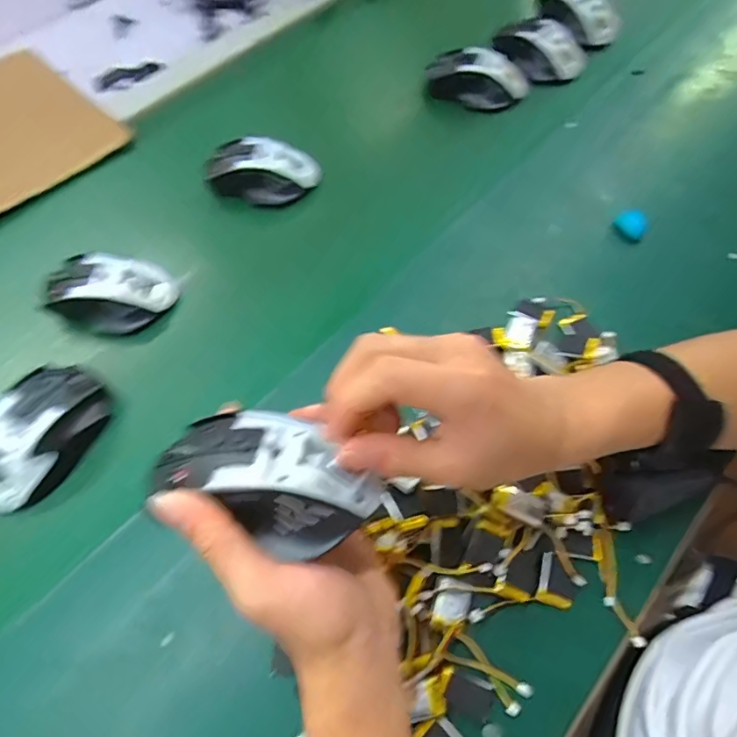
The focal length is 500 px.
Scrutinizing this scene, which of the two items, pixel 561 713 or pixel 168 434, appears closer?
pixel 561 713

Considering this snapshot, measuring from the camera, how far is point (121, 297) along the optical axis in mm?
432

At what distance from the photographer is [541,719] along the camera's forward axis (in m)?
0.297

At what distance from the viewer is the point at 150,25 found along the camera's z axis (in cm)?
70.6

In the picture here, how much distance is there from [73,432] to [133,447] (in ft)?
0.150

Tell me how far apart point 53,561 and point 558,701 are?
1.196 feet

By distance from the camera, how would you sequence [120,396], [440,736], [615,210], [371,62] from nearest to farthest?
1. [440,736]
2. [120,396]
3. [615,210]
4. [371,62]

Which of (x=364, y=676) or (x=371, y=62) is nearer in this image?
(x=364, y=676)

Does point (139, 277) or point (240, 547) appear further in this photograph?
point (139, 277)

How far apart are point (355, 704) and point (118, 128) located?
2.062 ft

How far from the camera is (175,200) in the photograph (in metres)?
0.673

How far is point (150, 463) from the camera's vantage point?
409 mm

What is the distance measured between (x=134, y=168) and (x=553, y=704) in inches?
26.99

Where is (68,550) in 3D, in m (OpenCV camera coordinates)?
(-0.228, 0.138, 0.377)

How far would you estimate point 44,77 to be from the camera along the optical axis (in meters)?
0.627

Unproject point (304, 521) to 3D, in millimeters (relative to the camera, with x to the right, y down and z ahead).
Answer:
(-29, 70, 226)

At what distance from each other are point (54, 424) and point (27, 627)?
146 millimetres

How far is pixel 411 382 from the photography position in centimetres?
21.1

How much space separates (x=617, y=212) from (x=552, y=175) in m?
0.097

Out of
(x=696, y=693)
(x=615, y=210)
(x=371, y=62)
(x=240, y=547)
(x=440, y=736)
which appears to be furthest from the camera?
(x=371, y=62)

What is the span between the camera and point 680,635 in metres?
0.369

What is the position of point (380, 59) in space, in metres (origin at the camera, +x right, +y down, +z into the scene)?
(0.030, -0.793, 1.272)

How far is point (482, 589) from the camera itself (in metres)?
0.318
